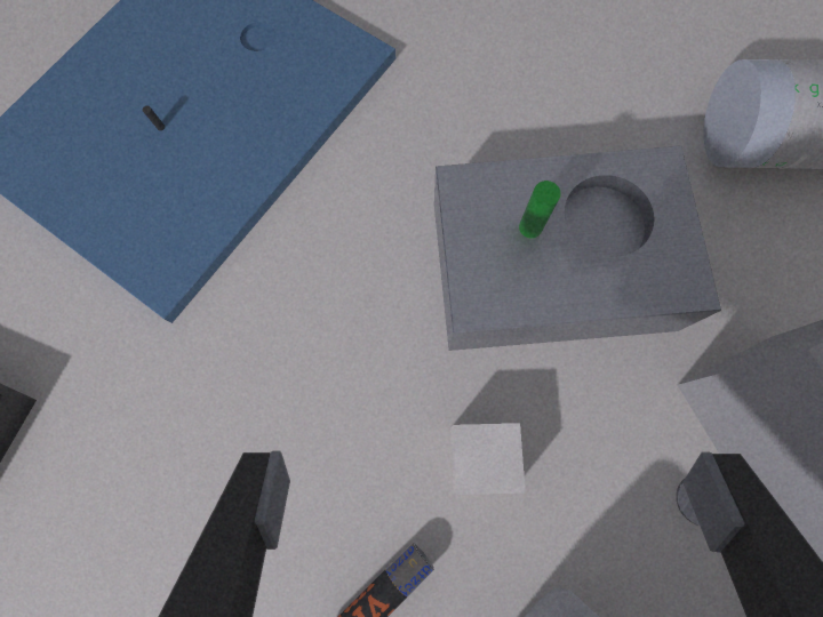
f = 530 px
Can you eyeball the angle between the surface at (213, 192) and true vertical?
90 degrees.
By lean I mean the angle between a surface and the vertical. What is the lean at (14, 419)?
0 degrees.
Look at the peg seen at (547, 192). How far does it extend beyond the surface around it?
32 mm.
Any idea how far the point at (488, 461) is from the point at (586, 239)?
109 mm.
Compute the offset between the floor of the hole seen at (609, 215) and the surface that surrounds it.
11 mm.
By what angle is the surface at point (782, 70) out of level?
17 degrees.
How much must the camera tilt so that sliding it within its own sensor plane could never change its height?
15 degrees.
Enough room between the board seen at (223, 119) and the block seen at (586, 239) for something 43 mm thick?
Yes.
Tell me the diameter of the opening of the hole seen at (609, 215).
39 mm.
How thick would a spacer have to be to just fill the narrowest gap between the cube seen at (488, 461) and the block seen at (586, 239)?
37 mm.
